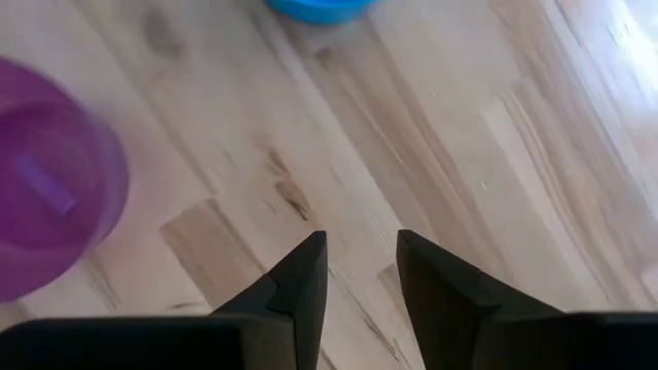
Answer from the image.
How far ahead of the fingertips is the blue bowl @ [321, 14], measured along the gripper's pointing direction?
11.6 cm

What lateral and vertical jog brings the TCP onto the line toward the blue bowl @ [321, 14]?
left: 1.9 cm, up: 8.0 cm

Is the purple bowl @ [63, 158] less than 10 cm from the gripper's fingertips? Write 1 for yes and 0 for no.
0

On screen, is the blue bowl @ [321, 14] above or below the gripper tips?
above

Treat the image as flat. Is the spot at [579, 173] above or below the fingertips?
above

